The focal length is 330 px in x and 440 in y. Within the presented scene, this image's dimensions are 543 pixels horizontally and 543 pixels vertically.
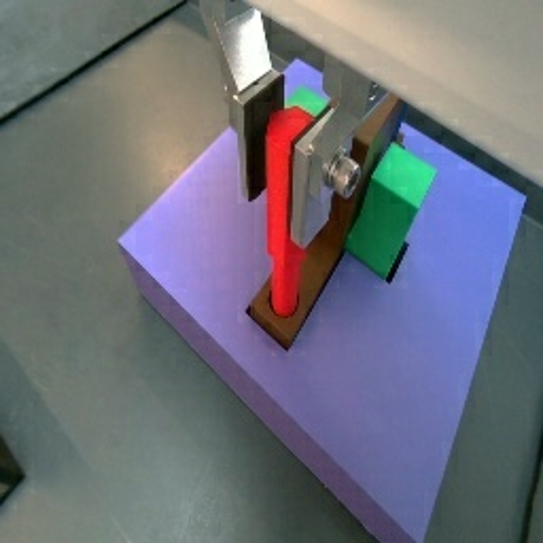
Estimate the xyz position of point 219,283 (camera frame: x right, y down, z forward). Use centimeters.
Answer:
(-3.1, 0.6, 22.3)

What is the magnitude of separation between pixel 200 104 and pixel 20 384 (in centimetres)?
27.6

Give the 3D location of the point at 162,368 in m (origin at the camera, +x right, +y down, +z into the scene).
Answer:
(-0.079, 0.056, 0.252)

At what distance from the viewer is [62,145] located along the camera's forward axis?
0.35 meters

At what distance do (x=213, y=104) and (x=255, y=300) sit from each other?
24.7 centimetres

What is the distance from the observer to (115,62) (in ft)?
1.36

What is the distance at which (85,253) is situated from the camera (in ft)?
0.96

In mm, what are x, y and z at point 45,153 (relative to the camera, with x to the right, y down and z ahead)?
(-230, -92, 343)

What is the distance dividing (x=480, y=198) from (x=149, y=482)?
0.30 meters

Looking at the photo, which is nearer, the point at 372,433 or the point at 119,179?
the point at 372,433

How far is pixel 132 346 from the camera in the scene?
25.9cm

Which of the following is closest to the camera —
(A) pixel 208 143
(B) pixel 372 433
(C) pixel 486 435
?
(B) pixel 372 433

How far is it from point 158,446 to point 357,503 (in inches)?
5.29

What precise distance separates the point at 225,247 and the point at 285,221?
3.63 inches

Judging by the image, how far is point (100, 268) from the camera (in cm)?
28.8

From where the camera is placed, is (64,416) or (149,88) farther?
(149,88)

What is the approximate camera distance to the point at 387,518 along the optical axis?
17.4 cm

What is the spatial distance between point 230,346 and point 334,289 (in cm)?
7.6

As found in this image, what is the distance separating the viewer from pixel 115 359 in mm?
254

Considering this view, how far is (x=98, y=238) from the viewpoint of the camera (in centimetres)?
30.1

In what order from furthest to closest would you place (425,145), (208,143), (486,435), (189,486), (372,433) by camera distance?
(208,143)
(425,145)
(486,435)
(189,486)
(372,433)

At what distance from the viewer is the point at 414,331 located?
8.45 inches

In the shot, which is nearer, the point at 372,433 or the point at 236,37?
the point at 236,37
